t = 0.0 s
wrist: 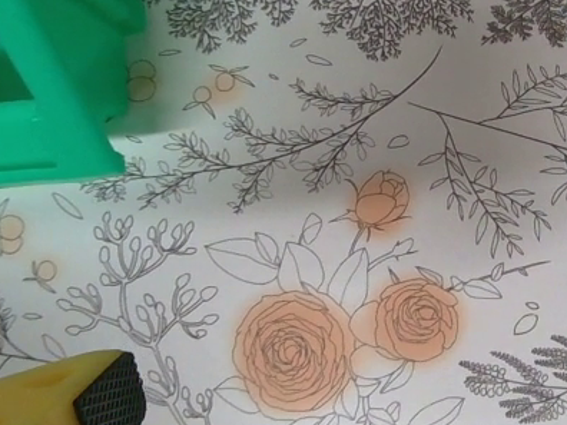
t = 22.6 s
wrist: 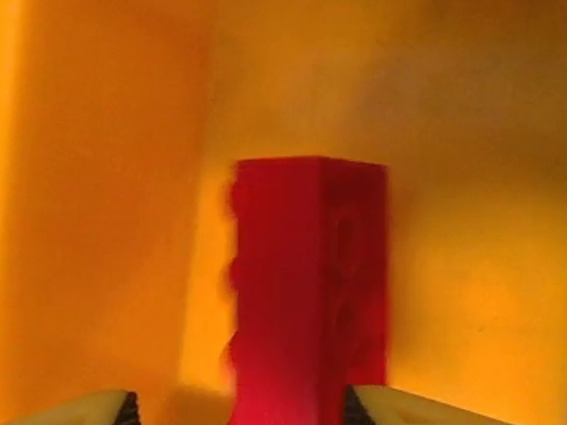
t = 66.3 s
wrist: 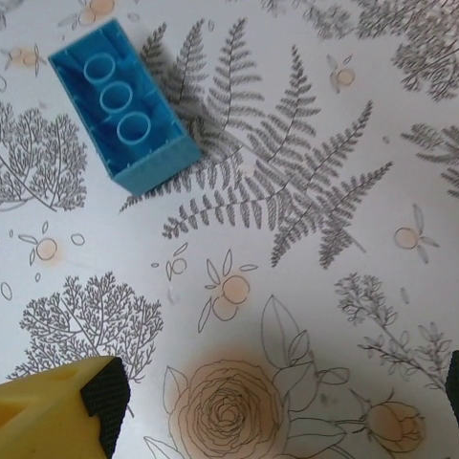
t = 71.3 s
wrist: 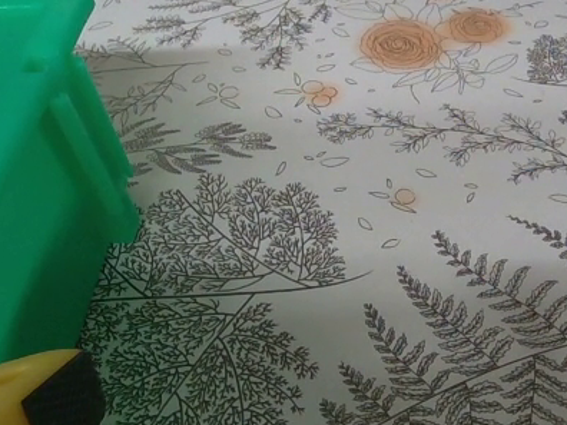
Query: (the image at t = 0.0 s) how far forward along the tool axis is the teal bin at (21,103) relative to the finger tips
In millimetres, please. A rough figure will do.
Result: 74 millimetres.
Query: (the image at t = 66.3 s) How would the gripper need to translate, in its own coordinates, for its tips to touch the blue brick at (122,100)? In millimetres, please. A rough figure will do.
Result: Left by 64 millimetres / up by 56 millimetres / forward by 85 millimetres.
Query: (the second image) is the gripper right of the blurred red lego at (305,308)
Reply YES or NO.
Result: NO.
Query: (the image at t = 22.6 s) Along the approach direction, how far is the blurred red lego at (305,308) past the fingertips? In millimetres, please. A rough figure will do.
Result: 21 millimetres.
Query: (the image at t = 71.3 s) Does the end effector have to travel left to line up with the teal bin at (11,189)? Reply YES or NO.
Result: YES.
